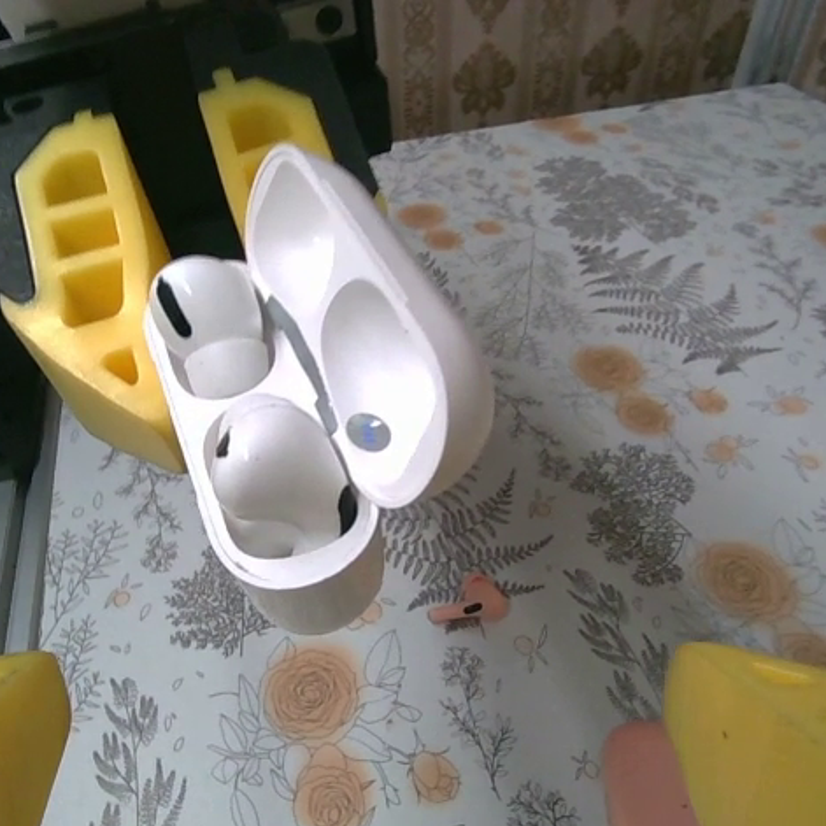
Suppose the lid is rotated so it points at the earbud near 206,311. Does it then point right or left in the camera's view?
left

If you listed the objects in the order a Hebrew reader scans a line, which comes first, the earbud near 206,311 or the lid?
the lid

